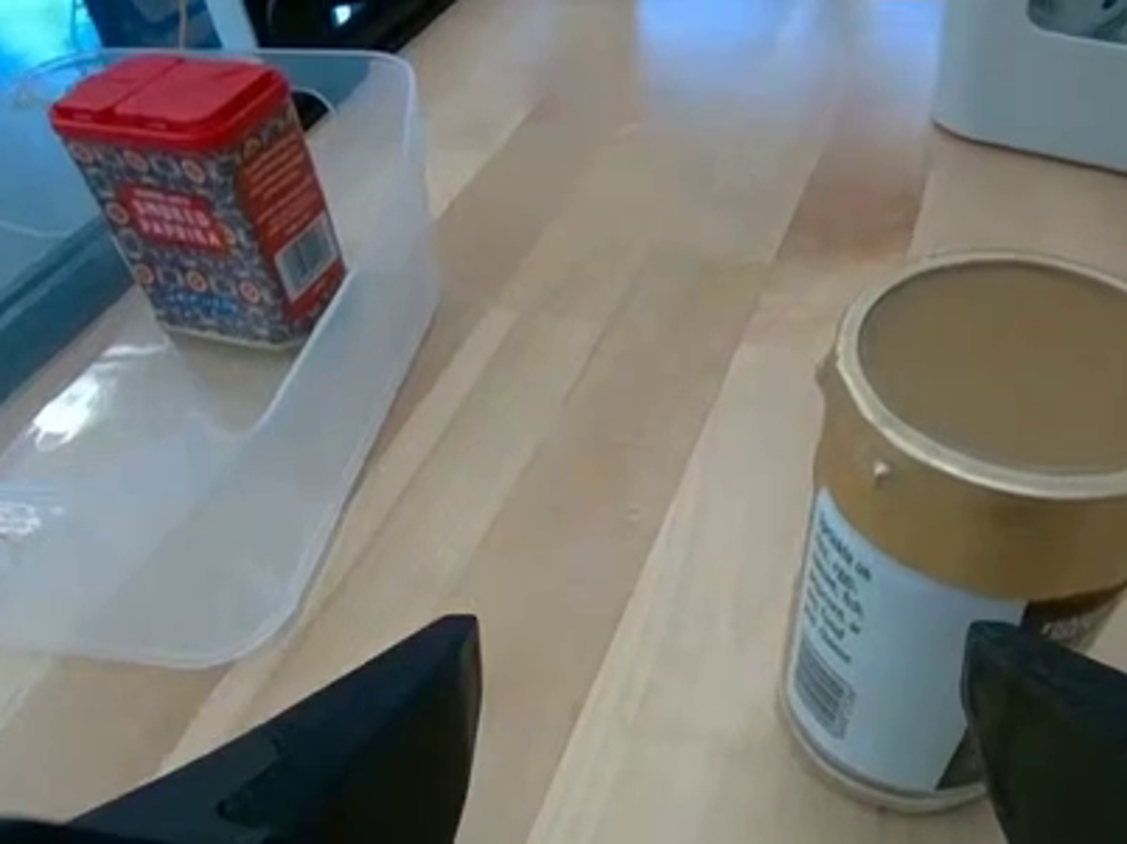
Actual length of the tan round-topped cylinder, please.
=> ~115 millimeters.
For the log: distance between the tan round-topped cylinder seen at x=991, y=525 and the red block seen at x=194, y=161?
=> ~249 millimeters.
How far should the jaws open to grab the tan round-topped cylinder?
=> ~54 millimeters.
